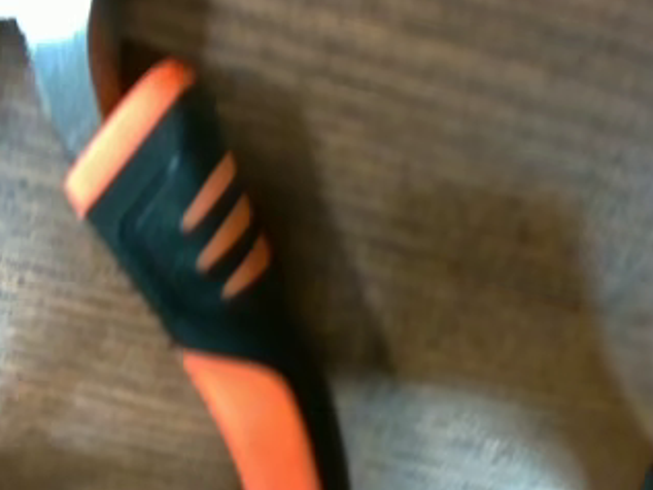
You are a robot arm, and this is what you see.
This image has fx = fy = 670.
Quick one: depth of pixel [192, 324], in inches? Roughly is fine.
About 3 inches.
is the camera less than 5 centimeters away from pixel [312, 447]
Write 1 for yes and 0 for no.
0
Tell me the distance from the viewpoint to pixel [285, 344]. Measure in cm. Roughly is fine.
Roughly 7 centimeters from the viewpoint.
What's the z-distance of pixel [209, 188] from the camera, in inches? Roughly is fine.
I'd estimate 3 inches.
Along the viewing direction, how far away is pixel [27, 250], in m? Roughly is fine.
0.08 meters, roughly.
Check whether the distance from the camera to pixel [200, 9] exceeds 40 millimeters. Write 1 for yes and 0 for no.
1
